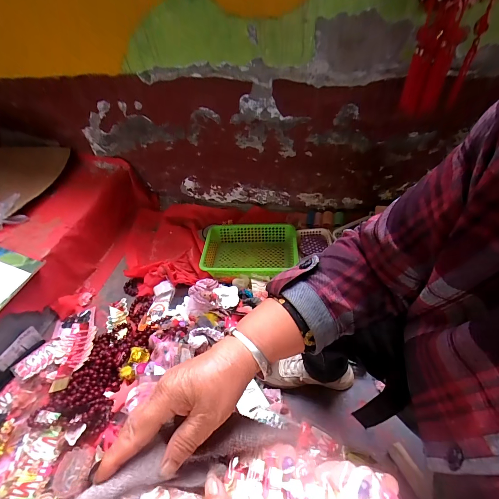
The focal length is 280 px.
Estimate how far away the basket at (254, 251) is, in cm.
102.3
